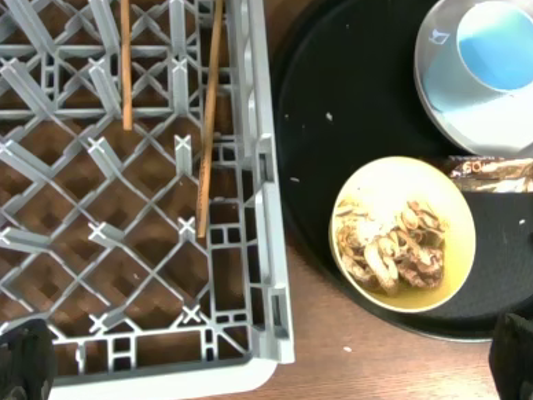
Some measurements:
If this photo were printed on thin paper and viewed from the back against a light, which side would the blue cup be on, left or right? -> left
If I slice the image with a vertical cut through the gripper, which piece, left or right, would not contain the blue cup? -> left
